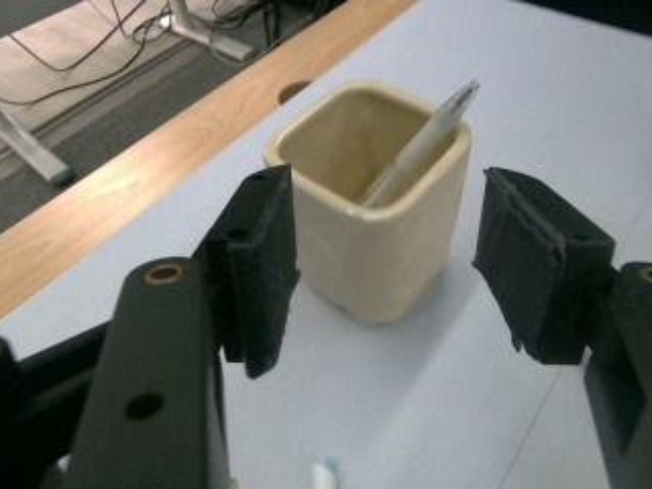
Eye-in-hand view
Compare the depth of the cup at pixel <386, 214> and the white pen at pixel <426, 143>. Which is farther? Answer in a sentence.
Answer:
The white pen is the more distant one.
How far from the camera would you say the point at <422, 198> is? Answer in a sentence.
Answer:
The camera is 0.19 meters from the point at <422, 198>.
camera to the point at <278, 123> longer than camera to the point at <598, 192>?
Answer:
yes
Which has the larger depth value, the point at <41, 304> or the point at <104, 463>? Answer in a sentence.
Answer:
I'd go with the point at <41, 304>.
Can you tell how far the point at <418, 62> is from the camera? Answer in a sentence.
Answer:
The point at <418, 62> sits about 0.43 meters away.
